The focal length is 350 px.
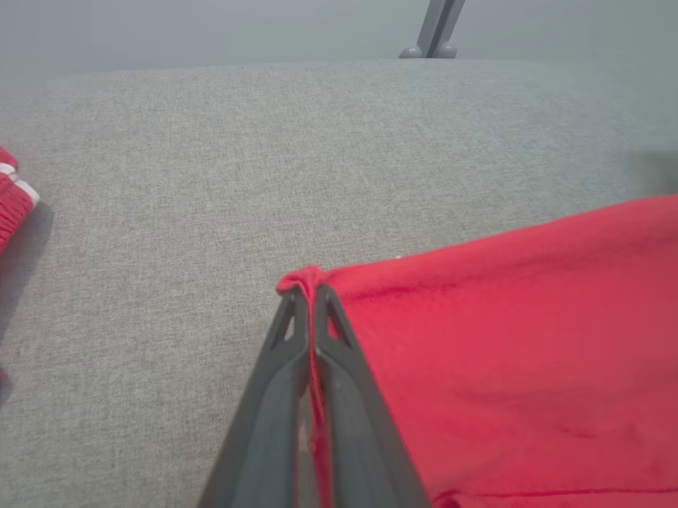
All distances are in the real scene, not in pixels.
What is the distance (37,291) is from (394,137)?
0.226m

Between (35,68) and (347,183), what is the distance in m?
0.563

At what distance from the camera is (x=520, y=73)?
34.6cm

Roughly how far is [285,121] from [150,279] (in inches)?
5.65

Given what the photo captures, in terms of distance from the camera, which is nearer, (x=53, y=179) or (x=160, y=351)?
(x=160, y=351)

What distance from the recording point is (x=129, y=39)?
47.7cm

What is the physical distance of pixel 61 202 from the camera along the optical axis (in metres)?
0.184

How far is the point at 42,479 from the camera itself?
0.395 ft

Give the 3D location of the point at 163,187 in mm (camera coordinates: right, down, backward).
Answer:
(-102, -38, -197)

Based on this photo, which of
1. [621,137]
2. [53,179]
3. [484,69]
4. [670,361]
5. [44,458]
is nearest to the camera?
[44,458]

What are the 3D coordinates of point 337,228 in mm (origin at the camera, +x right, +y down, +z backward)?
(-1, -13, -193)

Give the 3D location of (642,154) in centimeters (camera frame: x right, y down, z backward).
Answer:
(23.6, -7.7, -27.7)

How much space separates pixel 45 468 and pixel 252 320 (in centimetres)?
9.4

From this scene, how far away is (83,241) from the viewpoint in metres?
0.171

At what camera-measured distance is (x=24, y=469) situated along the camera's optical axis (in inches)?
4.76

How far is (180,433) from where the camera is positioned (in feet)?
0.440

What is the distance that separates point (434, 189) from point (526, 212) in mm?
57

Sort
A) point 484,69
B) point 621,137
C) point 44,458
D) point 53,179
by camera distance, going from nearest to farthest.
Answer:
point 44,458 < point 53,179 < point 621,137 < point 484,69

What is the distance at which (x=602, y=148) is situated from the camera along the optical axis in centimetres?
27.2

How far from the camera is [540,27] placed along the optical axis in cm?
65.2

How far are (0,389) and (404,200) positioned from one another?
0.213 metres

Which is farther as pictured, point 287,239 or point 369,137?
point 369,137

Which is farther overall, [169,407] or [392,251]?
[392,251]
